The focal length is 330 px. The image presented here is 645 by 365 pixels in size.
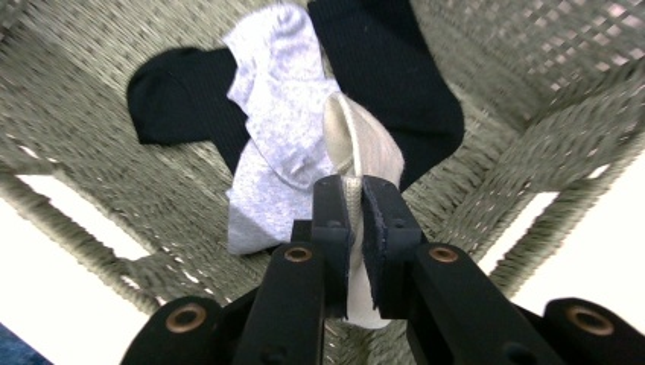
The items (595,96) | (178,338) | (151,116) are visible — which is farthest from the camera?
(151,116)

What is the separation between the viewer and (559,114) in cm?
21.3

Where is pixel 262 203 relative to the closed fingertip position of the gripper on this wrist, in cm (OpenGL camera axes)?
(-5.2, -0.9, -12.8)

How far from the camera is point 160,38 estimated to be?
10.39 inches

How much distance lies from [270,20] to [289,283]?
0.23m

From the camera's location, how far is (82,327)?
28.1cm

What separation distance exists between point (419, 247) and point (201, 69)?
0.23 meters

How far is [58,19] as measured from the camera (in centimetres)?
26.8

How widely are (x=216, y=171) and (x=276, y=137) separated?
0.07 metres

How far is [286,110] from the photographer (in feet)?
0.78

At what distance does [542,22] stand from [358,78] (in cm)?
11.8

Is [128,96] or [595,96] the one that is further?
[128,96]

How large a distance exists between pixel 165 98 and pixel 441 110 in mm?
210

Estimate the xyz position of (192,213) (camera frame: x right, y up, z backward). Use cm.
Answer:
(-10.5, -2.6, -26.8)

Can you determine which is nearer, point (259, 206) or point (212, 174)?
point (259, 206)

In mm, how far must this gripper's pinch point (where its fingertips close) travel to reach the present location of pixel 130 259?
127

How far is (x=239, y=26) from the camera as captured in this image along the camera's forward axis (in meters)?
0.24

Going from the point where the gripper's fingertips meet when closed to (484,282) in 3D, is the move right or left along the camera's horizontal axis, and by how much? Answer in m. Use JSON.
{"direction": "right", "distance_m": 0.022}

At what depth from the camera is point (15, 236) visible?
0.28 metres

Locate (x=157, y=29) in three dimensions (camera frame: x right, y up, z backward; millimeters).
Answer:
(-132, 123, -264)

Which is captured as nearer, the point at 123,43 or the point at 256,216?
the point at 256,216

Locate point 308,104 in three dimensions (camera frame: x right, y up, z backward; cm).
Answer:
(-1.0, 5.7, -24.3)

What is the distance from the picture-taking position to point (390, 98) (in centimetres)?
24.7

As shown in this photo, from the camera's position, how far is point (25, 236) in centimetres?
27.9

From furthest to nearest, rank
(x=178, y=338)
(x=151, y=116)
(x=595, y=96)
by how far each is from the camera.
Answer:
(x=151, y=116) > (x=595, y=96) > (x=178, y=338)

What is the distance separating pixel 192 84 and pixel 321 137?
107 millimetres

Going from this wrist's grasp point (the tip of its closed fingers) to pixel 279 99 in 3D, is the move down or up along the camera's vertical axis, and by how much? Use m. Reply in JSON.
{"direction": "up", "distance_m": 0.066}
